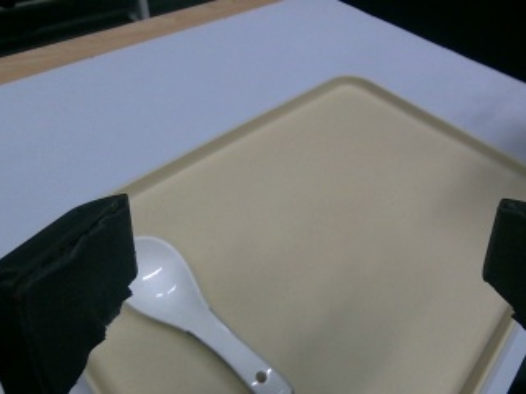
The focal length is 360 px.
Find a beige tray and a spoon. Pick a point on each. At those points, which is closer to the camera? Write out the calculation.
Beige tray: at (322, 214), depth ≈ 29.0 cm
Spoon: at (168, 299), depth ≈ 22.3 cm
Compare the depths: 22.3 < 29.0
Closer: spoon
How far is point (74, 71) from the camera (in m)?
0.392
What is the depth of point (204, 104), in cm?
37.4
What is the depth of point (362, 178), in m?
0.321
